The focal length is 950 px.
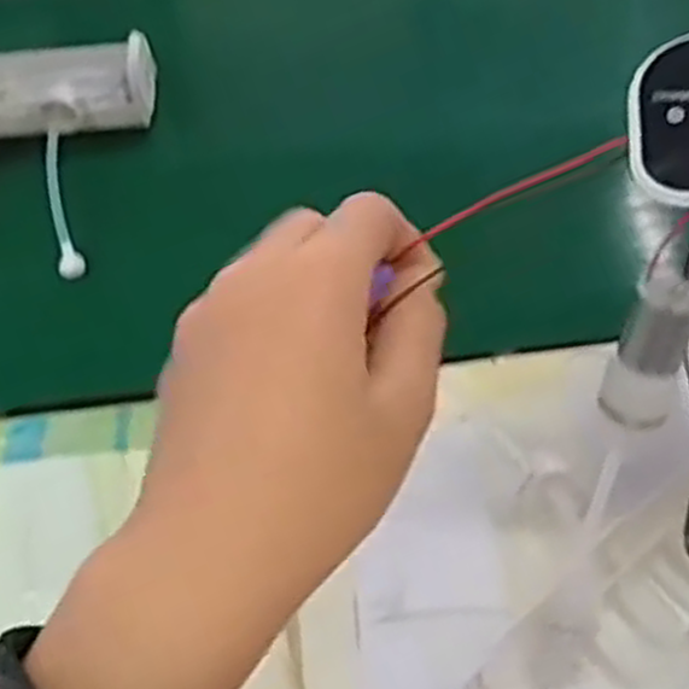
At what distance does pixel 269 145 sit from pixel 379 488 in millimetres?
1097

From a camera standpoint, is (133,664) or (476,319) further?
(476,319)

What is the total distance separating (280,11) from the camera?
1.195 metres

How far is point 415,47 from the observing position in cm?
117.1

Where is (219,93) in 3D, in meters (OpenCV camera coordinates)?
(-0.168, -0.337, 1.268)

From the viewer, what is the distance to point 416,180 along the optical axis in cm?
127.8

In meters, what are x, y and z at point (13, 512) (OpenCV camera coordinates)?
(-0.157, 0.079, 0.469)

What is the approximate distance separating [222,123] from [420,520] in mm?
942

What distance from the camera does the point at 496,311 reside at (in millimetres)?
1216

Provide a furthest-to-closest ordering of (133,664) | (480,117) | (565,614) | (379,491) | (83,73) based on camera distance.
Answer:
(480,117) → (83,73) → (565,614) → (379,491) → (133,664)

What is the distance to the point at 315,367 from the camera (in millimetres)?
240

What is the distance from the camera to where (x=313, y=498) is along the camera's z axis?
235 millimetres

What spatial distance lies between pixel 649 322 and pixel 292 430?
0.522 ft

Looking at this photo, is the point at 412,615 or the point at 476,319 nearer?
the point at 412,615

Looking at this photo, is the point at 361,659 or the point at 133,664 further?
the point at 361,659

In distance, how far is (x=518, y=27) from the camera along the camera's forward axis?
109.9 cm

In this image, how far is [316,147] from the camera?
4.211ft

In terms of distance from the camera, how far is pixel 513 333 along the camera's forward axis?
1.219 meters

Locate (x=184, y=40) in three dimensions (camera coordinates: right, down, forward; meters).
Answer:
(-0.209, -0.396, 1.228)

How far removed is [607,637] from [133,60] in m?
0.447

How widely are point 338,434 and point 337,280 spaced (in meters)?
0.041

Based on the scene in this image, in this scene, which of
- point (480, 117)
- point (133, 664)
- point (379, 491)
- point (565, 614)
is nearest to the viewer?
point (133, 664)

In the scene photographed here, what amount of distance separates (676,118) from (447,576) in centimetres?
25.1
